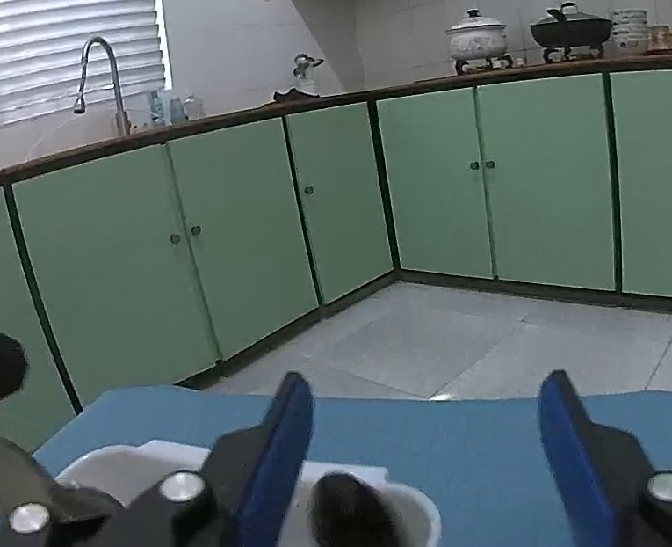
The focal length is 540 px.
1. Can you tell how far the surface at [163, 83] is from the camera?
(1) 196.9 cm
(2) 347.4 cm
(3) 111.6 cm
(1) 196.9 cm
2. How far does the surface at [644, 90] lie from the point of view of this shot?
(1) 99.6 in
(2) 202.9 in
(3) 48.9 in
(3) 48.9 in
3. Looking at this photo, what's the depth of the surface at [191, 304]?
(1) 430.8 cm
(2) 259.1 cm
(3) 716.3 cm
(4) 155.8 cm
(4) 155.8 cm
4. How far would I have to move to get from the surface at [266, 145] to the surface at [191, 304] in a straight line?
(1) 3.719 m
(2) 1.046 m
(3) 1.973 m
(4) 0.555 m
(4) 0.555 m
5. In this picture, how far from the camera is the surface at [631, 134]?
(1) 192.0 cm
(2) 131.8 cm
(2) 131.8 cm
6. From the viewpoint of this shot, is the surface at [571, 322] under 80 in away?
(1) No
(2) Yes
(2) Yes
